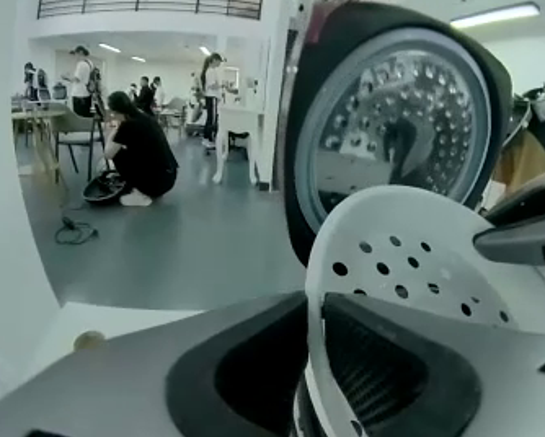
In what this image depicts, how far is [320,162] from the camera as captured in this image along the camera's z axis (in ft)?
0.624

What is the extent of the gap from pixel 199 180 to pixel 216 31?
4125mm

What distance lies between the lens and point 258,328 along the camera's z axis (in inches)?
3.35

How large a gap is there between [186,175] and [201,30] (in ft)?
13.279

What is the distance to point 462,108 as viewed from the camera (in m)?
0.182

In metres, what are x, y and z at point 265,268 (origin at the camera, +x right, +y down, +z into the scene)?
(-0.046, 0.301, 1.499)

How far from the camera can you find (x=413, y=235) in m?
0.169

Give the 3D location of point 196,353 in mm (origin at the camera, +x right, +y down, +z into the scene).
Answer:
(-23, 40, 70)

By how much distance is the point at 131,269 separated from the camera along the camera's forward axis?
131.7 cm

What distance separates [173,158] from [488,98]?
2.062 metres

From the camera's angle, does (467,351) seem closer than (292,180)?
Yes

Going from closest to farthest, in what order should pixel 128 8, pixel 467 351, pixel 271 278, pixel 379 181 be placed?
pixel 467 351 → pixel 379 181 → pixel 271 278 → pixel 128 8

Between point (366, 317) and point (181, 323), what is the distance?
0.067 meters

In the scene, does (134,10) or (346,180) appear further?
(134,10)

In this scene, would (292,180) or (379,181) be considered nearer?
(292,180)

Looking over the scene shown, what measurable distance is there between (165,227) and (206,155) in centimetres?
194.2

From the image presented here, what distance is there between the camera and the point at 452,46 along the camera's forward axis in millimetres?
141

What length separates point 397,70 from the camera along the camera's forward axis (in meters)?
0.156

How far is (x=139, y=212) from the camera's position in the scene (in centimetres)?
185.5

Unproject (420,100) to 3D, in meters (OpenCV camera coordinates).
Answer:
(0.128, -0.102, 0.174)

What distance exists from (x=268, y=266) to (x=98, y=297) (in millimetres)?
925

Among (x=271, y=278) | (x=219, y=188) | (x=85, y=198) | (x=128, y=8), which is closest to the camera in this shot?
(x=271, y=278)

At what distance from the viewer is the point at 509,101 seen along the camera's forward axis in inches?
6.62
